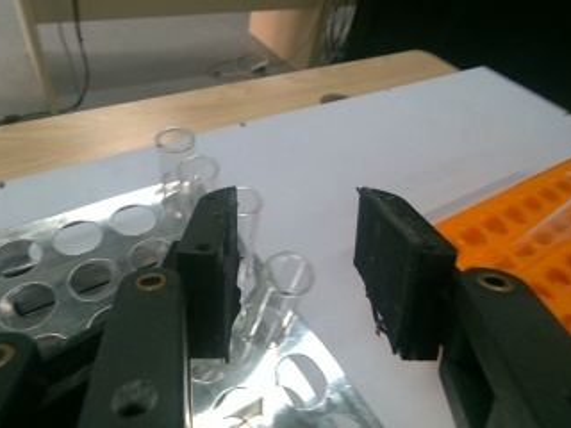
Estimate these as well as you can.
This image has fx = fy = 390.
In camera coordinates, the spot at pixel (470, 193) has a depth of 350 millimetres.
In camera coordinates, the spot at pixel (482, 49) has a depth of 1202 millimetres.
In camera coordinates, the spot at pixel (173, 163) has a depth of 148 millimetres.
In camera coordinates, the spot at pixel (422, 40) has a depth of 1362 millimetres.
In camera coordinates, the spot at pixel (198, 378) has a depth of 123 millimetres.
In camera coordinates, the spot at pixel (111, 161) has a depth of 293 millimetres.
The spot at pixel (361, 170) has a depth from the camera of 344 millimetres.
